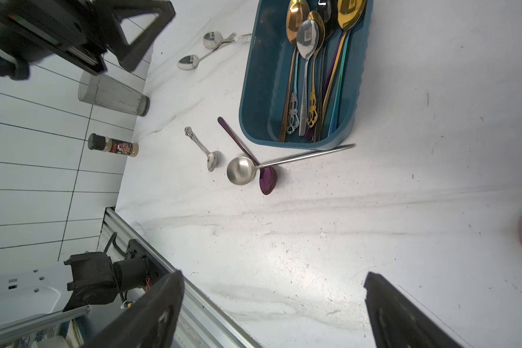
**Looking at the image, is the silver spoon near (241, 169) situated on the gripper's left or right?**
left

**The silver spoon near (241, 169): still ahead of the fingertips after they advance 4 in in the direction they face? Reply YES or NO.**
YES

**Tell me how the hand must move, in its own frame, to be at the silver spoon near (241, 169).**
left by 2.3 in, then down by 2.4 in, then forward by 9.7 in

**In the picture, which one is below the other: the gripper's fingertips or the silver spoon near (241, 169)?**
the gripper's fingertips

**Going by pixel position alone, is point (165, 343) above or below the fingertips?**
below

